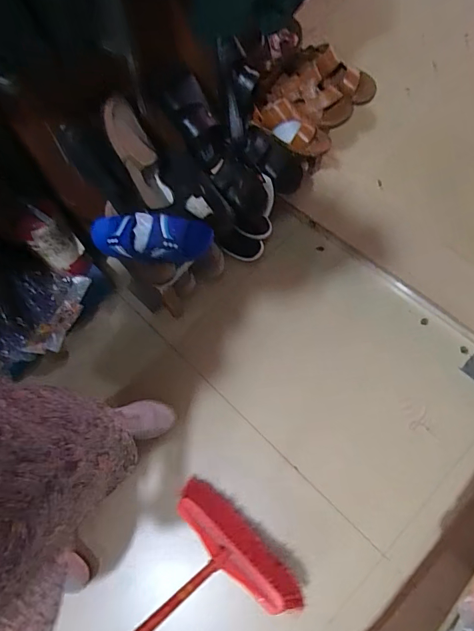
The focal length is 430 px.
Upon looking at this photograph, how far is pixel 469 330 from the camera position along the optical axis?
1301mm

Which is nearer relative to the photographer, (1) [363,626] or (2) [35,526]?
(2) [35,526]

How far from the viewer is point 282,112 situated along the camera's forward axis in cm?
109.3

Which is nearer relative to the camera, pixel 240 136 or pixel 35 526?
pixel 35 526

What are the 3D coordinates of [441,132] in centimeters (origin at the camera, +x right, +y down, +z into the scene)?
(79.6, -71.4, 168.6)

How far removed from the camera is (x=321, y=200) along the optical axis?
56.40 inches

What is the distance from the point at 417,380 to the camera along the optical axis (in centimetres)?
123.8

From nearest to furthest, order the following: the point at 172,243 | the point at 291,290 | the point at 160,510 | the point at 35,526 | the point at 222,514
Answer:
the point at 35,526 → the point at 172,243 → the point at 222,514 → the point at 160,510 → the point at 291,290

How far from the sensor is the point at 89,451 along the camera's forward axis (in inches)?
25.66

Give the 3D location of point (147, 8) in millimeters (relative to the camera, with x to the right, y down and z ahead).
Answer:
(-182, -626, 882)

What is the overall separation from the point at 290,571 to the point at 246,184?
95.8cm

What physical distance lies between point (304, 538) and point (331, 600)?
15.1 centimetres

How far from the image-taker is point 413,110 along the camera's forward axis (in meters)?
1.70

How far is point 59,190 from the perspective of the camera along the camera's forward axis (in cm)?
99.9

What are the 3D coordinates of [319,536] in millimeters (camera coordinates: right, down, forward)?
(221, 592, 1130)

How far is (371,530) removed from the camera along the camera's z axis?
111.4 cm

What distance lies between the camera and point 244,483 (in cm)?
119.3

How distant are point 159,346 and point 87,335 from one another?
22.2 cm

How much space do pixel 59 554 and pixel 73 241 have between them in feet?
2.40

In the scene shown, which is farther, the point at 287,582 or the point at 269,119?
the point at 269,119

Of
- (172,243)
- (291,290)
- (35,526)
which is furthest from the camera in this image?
(291,290)

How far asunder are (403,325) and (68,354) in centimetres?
100.0

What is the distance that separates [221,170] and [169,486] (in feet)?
2.82
